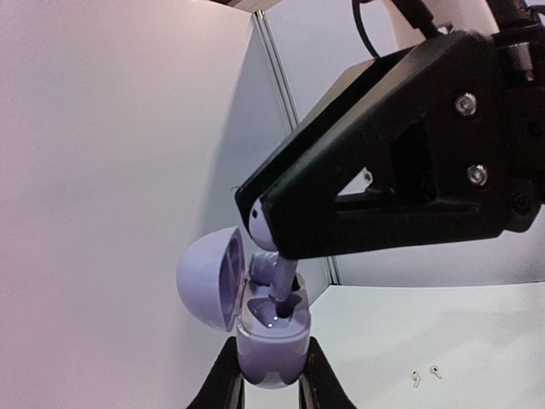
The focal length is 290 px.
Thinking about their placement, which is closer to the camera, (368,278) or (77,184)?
(77,184)

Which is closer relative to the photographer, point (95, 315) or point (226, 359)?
point (226, 359)

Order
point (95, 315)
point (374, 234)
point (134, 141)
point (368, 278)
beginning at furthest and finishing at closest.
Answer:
point (368, 278)
point (134, 141)
point (95, 315)
point (374, 234)

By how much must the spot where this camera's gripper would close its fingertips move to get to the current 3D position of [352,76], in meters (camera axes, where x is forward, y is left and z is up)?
(0.011, -0.032, 0.101)

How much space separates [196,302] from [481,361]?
58.4cm

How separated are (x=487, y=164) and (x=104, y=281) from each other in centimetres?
51.5

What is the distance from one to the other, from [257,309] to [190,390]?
0.59 metres

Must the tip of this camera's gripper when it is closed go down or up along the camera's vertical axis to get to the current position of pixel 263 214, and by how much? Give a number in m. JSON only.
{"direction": "up", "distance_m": 0.049}

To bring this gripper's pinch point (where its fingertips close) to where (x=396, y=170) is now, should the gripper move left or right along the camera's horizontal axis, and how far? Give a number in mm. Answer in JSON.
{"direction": "right", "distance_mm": 39}

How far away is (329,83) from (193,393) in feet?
2.83

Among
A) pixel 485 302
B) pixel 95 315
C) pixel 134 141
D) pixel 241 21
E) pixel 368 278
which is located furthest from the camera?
pixel 368 278

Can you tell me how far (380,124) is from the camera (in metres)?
0.06

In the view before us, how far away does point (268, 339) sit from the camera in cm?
6.8

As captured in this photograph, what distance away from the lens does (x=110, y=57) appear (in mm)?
455

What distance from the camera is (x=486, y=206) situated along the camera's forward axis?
7.1cm

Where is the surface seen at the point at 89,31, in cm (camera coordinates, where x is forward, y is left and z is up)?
(41.6, 34.7, 32.4)

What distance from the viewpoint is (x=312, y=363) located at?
0.07 meters

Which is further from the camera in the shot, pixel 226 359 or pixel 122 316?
pixel 122 316

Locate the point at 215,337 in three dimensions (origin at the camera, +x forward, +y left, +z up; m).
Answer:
(0.579, 0.121, -0.302)

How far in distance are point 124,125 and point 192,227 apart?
244 mm

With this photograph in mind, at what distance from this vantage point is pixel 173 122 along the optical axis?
22.32 inches

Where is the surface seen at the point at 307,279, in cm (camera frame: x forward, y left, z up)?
(85.5, -11.4, -24.0)

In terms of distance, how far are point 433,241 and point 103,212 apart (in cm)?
49.3

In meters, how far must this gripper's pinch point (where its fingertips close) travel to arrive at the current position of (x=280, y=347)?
0.03

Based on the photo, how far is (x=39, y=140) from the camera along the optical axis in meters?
0.36

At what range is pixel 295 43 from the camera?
800 mm

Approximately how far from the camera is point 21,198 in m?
0.33
